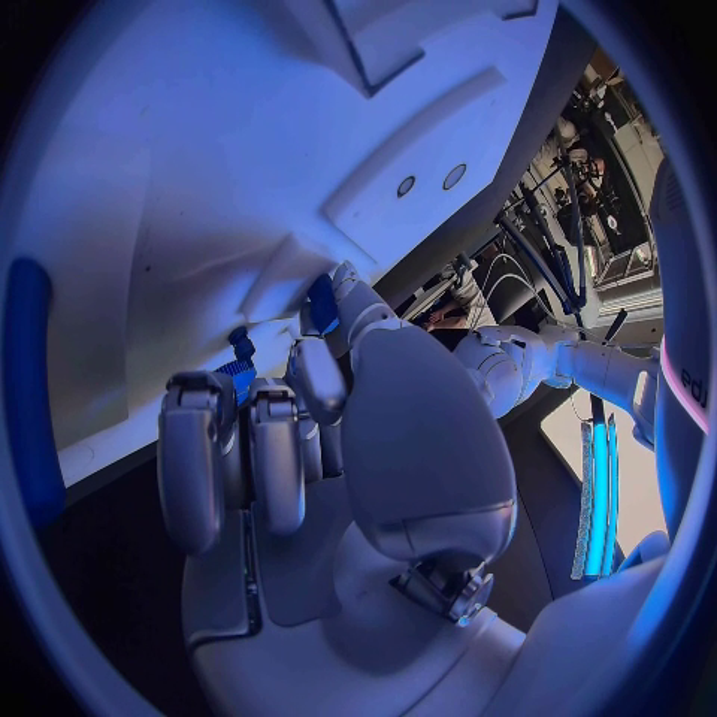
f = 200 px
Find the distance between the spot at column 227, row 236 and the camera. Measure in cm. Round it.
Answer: 7 centimetres
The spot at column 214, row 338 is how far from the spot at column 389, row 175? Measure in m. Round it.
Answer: 0.13 metres
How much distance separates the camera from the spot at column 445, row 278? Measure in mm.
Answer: 1426 millimetres
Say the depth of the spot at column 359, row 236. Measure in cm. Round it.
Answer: 12 centimetres
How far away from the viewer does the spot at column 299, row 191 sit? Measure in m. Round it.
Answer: 0.07 metres
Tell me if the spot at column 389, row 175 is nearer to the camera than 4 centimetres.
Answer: nope
